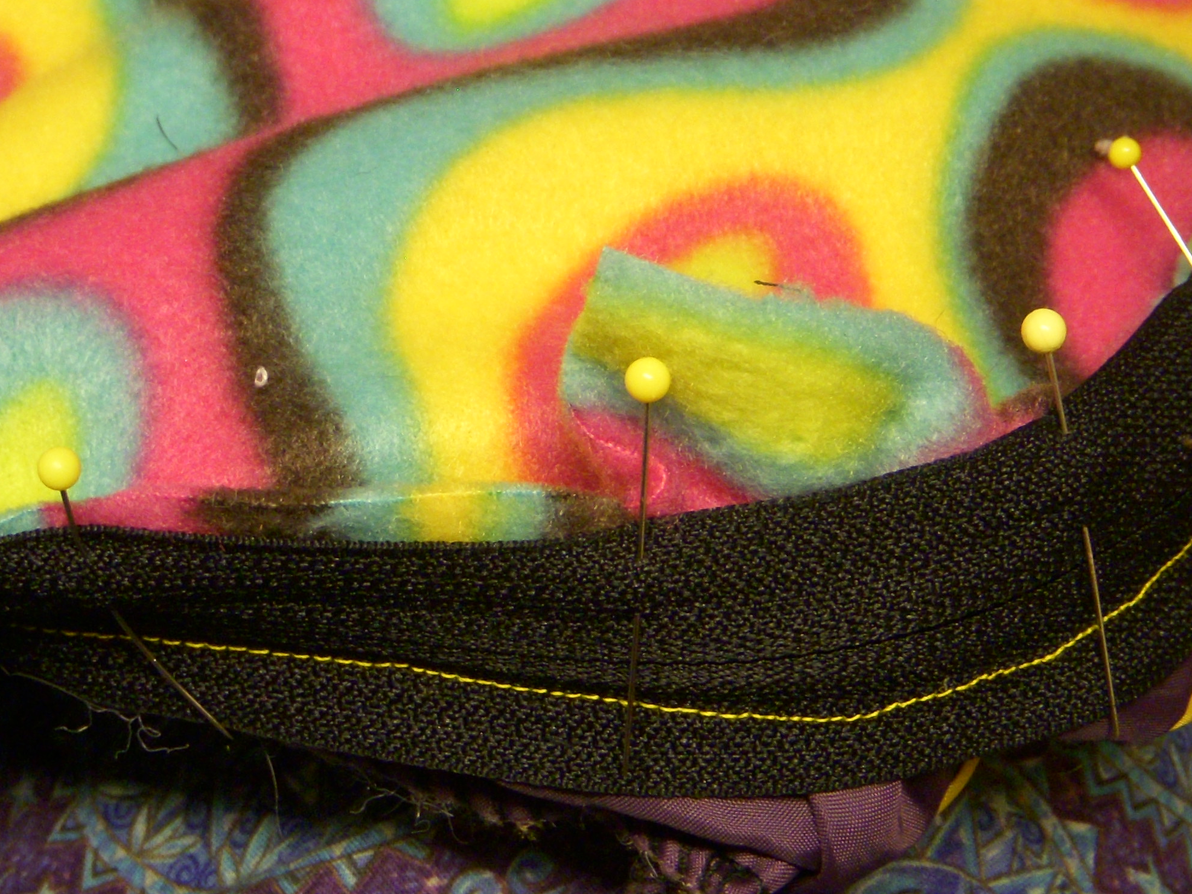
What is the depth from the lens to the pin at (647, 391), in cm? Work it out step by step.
Opposite edges: (634, 361), (629, 769)
True size across the view: about 4.2 cm
Apparent size = sqrt((634 - 629)^2 + (769 - 361)^2) = 408 px
Focal length: about 3530 px
Distance = focal length * true size / apparent size = 3530 * 4.2 / 408 = 36.3 cm
